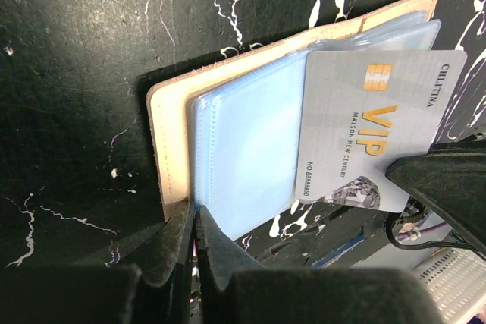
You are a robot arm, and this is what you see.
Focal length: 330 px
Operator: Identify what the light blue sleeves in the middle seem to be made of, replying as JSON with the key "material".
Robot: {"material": "plastic"}
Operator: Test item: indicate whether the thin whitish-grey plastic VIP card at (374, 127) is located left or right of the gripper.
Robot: right
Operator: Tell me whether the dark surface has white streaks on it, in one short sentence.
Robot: Yes, the dark surface has white streaks on it.
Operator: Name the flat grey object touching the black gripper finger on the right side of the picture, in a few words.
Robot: a silver-grey VIP card
